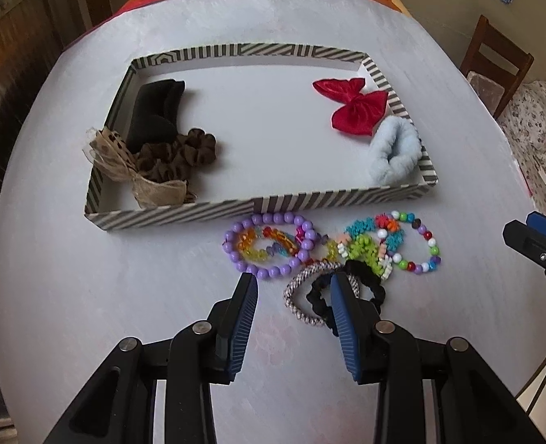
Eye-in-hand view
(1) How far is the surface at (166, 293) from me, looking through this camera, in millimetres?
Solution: Close to 186 mm.
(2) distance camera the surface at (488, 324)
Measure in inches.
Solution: Somewhere near 7.7 in.
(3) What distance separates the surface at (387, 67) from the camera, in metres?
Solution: Estimated at 0.335 m.
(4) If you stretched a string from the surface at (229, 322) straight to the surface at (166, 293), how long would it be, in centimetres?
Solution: Somewhere around 12.8 cm.
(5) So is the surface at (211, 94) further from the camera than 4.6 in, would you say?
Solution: yes
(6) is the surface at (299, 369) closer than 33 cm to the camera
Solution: yes
